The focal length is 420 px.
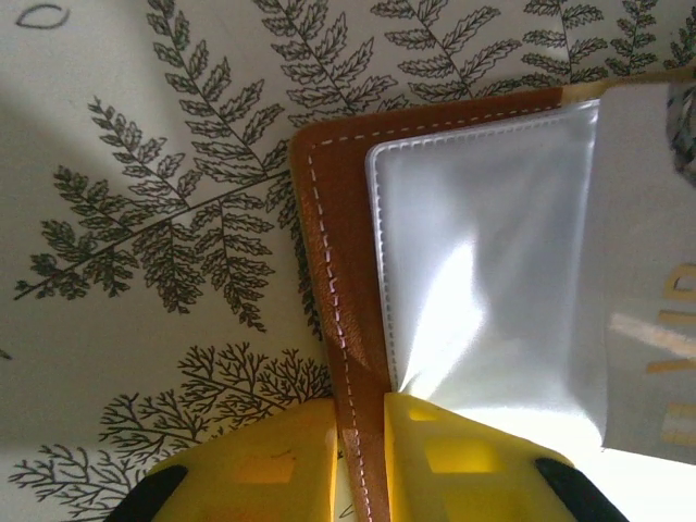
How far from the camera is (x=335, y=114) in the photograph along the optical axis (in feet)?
0.259

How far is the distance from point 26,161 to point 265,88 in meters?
0.039

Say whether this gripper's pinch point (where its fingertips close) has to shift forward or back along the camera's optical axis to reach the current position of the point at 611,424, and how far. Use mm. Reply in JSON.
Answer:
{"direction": "forward", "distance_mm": 18}

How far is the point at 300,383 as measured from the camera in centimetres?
8.9

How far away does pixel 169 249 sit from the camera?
2.93 inches

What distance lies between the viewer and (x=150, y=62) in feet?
0.220

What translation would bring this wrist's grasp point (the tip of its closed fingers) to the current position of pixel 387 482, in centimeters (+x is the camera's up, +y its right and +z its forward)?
(-1.7, 0.7, 0.4)

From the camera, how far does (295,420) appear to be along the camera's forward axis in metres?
0.079

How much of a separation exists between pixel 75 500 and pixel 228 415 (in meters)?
0.031

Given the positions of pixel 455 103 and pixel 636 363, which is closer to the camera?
pixel 455 103

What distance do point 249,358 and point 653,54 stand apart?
0.385 feet

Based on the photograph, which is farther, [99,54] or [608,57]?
[608,57]

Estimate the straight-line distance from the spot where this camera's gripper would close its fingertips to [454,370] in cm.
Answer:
2.4

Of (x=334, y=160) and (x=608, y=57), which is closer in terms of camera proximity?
(x=334, y=160)

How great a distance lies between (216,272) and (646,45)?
0.366ft

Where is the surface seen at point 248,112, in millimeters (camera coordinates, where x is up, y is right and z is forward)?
(26, -18, 74)

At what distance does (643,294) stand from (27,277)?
123mm

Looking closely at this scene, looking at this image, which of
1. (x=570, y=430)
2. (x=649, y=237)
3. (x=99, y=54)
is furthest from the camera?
(x=570, y=430)

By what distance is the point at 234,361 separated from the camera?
0.083 metres

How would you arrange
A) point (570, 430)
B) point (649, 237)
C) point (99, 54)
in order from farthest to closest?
point (570, 430) → point (649, 237) → point (99, 54)

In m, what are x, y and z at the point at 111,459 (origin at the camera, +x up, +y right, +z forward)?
(-0.038, -0.046, 0.080)

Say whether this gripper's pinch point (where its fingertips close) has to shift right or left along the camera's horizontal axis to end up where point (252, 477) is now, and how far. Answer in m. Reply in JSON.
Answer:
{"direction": "left", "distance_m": 0.019}

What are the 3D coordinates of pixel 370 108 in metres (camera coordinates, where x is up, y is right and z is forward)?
(0.029, 0.004, 0.081)

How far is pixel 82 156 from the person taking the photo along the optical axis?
0.067 meters

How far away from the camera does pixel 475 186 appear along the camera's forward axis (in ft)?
0.284

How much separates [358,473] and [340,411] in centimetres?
1.8

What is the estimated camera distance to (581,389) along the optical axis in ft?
0.362
